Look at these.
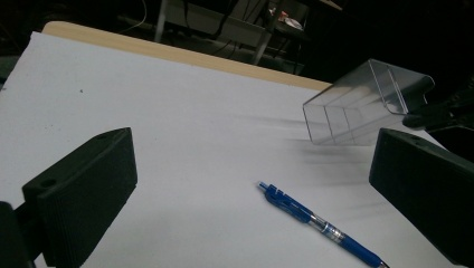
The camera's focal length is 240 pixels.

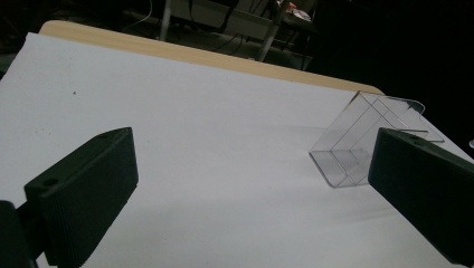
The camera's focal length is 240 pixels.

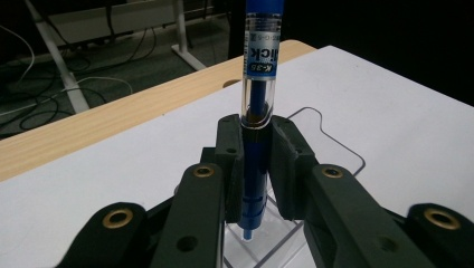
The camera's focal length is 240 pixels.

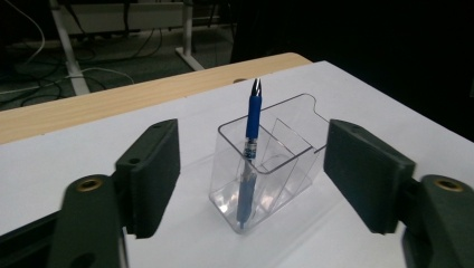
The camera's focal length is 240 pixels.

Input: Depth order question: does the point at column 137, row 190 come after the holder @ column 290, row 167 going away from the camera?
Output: no
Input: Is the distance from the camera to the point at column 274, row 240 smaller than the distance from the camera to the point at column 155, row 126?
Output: no
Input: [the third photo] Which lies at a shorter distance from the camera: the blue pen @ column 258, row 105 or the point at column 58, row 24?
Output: blue pen @ column 258, row 105
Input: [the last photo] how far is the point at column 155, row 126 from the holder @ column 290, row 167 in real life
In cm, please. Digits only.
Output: 14.0
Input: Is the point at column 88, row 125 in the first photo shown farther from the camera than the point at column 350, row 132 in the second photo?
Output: no
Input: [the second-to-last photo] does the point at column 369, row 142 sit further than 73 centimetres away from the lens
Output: no
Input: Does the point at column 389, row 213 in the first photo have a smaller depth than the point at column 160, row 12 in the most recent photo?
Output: yes
